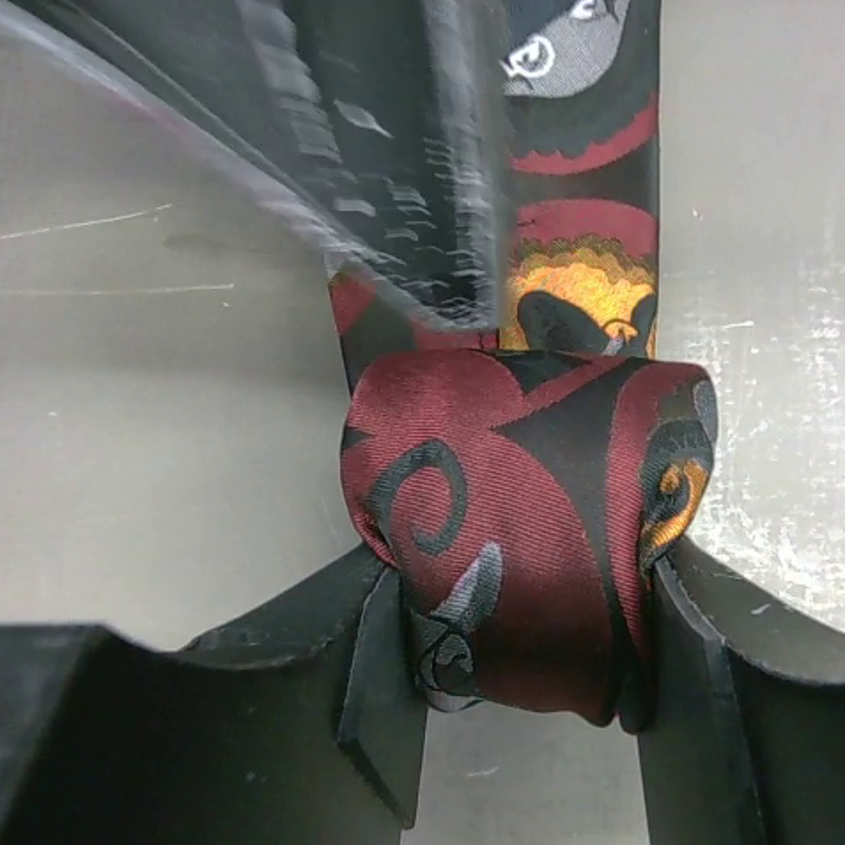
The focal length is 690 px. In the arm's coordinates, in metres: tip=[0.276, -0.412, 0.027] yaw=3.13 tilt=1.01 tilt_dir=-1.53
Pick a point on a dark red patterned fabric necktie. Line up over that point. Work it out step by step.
Dark red patterned fabric necktie: pixel (527, 463)
Where the gripper would land: (530, 510)
Error right in the picture ≈ 0.006 m
Error up in the picture ≈ 0.006 m
Picture right, in the arm's axes = (cos(yaw), sin(yaw)) = (cos(3.13), sin(3.13)) = (-1.000, 0.012)
Picture up, in the arm's axes = (-sin(yaw), cos(yaw)) = (-0.012, -1.000)
Move = error right × picture right + error up × picture up = 0.006 × (-1.000, 0.012) + 0.006 × (-0.012, -1.000) = (-0.006, -0.006) m
New position = tip + move = (0.276, -0.412) + (-0.006, -0.006) = (0.270, -0.418) m
Length of the move = √((-0.006)² + (-0.006)²) = 0.008 m
Already lined up (within 0.02 m)? 0.008 < 0.02, so yes
